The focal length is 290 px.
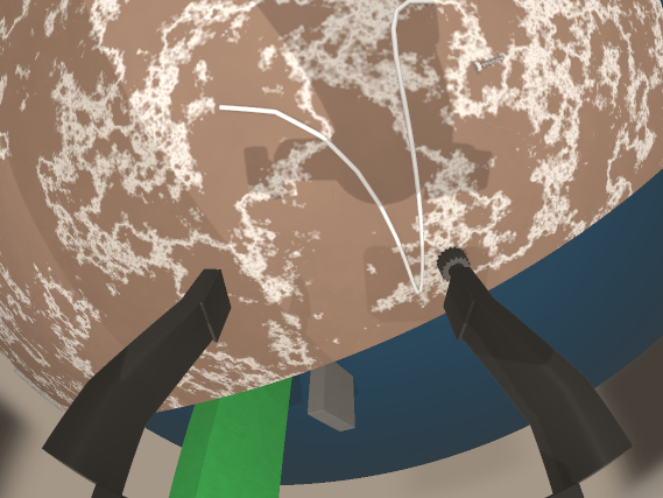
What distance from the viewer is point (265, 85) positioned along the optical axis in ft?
0.574

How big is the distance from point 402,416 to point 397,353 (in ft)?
3.440

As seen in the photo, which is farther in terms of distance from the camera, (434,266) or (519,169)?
(434,266)

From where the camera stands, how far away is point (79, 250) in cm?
25.3

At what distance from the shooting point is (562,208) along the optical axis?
0.715 feet

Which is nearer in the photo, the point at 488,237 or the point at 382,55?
the point at 382,55

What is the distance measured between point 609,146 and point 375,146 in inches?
9.54

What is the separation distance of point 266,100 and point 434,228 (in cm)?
16.5

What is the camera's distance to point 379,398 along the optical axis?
6.848ft

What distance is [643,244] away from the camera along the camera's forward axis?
1.278 meters

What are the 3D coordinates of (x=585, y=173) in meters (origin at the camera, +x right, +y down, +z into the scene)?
(0.242, -0.071, 0.196)

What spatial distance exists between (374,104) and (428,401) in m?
2.547

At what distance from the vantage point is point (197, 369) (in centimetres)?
36.0

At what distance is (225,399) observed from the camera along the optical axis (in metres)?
1.025

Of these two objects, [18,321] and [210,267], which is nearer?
[210,267]

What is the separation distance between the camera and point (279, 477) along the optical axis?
38.71 inches

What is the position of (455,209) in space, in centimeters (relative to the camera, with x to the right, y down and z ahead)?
(10.2, -3.2, 22.4)
